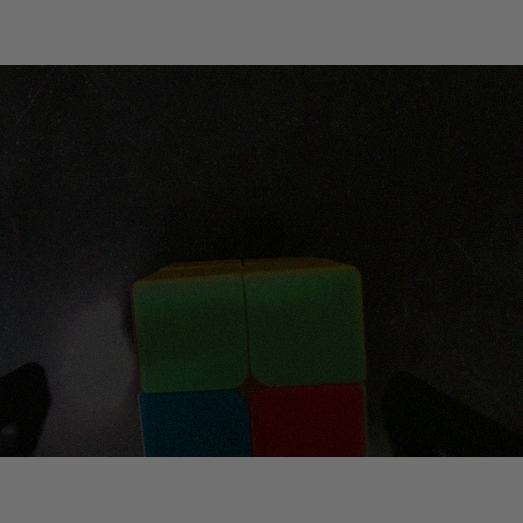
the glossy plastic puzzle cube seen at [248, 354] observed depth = 3 inches
